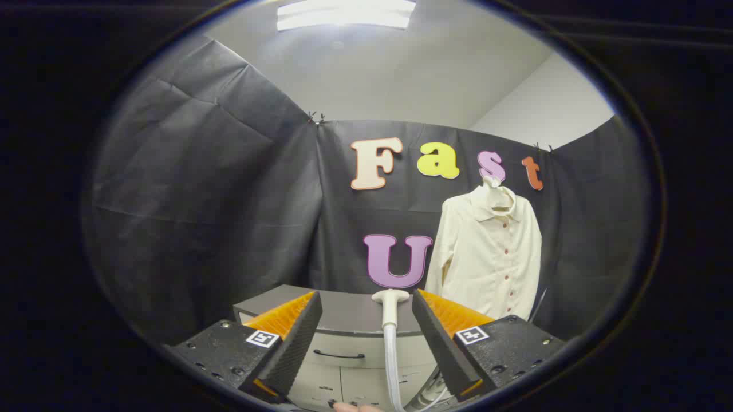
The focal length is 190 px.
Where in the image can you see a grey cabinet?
(343, 320)

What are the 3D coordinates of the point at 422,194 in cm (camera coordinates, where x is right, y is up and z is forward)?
(25.1, 10.7, 88.2)

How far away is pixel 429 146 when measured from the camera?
951 mm

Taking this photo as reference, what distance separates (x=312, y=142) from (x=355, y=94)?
1569 mm

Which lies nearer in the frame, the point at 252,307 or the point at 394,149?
the point at 252,307

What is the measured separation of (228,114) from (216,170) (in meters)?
0.228

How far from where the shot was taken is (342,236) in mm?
871

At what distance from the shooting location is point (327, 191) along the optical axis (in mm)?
886

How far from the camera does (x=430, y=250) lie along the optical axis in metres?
0.796

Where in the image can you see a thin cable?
(540, 304)

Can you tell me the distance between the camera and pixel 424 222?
2.765 feet

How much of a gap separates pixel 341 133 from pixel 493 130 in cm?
217.1

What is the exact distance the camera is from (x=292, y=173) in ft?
2.506

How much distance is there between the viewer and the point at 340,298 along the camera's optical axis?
512mm

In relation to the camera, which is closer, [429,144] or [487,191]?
[487,191]

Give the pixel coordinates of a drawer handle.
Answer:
[340,356]

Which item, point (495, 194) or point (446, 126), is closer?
point (495, 194)

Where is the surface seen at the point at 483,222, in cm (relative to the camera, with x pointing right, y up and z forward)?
(34.8, -3.3, 50.7)

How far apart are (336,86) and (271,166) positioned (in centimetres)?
183.2

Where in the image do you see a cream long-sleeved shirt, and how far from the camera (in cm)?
[489, 252], 48.0 cm

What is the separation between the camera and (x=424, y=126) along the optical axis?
1001mm
